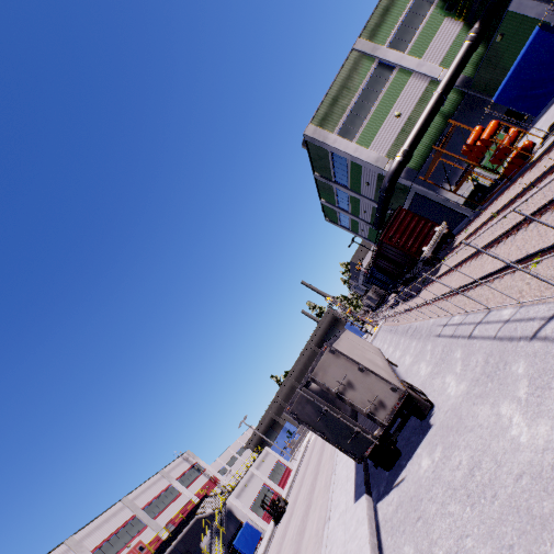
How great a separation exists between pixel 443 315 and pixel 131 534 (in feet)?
125

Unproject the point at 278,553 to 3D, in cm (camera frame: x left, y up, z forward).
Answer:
(-7, -1768, 2106)

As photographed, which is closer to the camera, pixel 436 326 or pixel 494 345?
pixel 494 345

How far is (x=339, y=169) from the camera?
34.9 metres

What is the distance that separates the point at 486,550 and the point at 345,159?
30679mm

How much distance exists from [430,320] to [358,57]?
24030 mm

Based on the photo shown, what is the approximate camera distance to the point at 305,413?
10965 millimetres

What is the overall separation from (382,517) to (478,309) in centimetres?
712

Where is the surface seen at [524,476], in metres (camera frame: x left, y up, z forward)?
(-3.97, -3.23, 5.57)

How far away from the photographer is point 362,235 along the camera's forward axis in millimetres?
52255

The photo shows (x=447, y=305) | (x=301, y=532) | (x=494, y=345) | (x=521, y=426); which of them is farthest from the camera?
(x=301, y=532)

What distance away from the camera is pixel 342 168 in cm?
3428

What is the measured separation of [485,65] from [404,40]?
7673 millimetres

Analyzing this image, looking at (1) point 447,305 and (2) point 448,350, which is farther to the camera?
(1) point 447,305

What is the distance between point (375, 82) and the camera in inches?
1213

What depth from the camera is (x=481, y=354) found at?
9.99 meters

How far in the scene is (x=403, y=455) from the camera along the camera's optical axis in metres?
11.4

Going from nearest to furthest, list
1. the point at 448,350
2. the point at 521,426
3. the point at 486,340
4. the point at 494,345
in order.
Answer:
the point at 521,426
the point at 494,345
the point at 486,340
the point at 448,350

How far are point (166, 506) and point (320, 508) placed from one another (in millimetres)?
31935

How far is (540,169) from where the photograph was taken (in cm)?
1513

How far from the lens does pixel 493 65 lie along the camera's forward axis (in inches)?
1022

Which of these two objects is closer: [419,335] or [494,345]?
[494,345]

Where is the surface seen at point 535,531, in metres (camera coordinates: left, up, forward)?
(-3.56, -3.52, 4.73)
